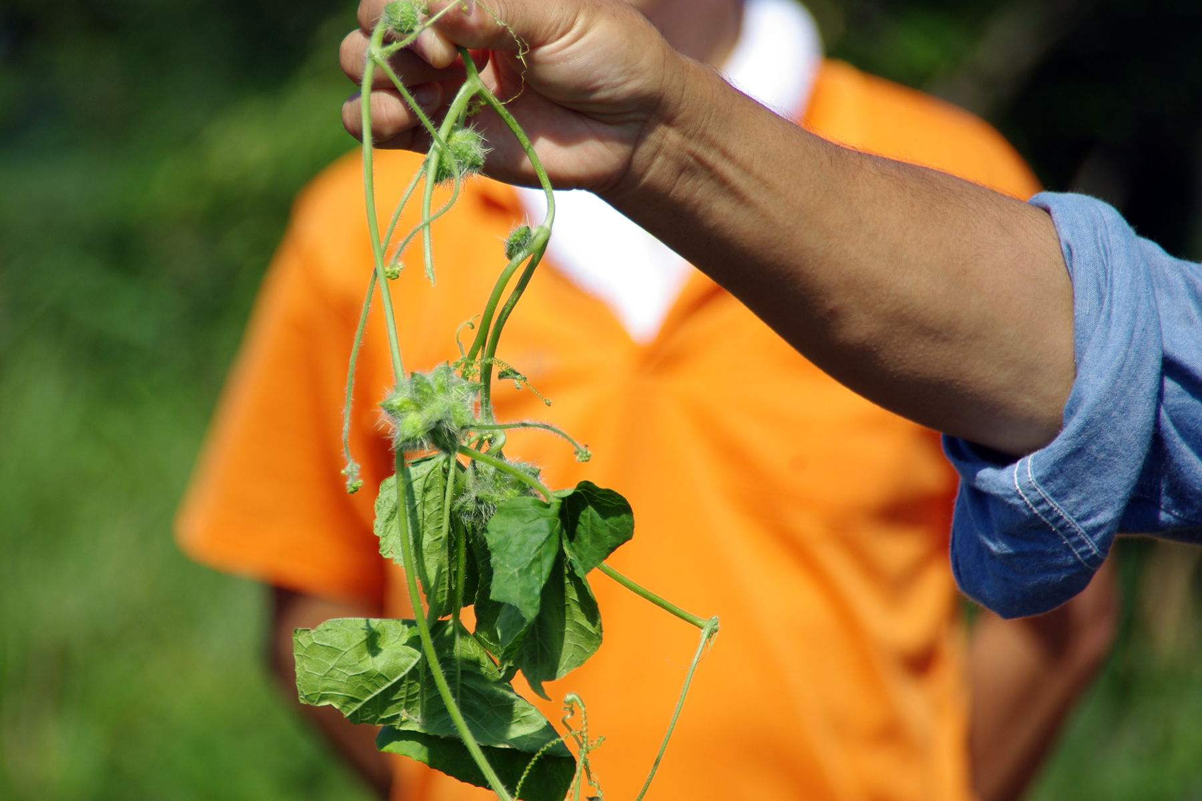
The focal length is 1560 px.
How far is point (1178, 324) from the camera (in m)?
0.728
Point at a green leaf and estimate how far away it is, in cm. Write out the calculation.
Position in the image: (408, 683)
Edges: (294, 643), (566, 748)
Span in the image = √((566 − 294)² + (748 − 643)²) = 292 px
True span ≈ 11.6 cm
Depth = focal length × true span / span in the image = 1560 × 11.6 / 292 = 62.0 cm
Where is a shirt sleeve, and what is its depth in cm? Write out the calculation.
Position in the image: (1095, 441)
Edges: (1012, 614), (1131, 232)
Span in the image = √((1131 − 1012)² + (614 − 232)²) = 400 px
True span ≈ 18.3 cm
Depth = focal length × true span / span in the image = 1560 × 18.3 / 400 = 71.4 cm
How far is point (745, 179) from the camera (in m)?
0.671
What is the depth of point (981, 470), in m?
0.732
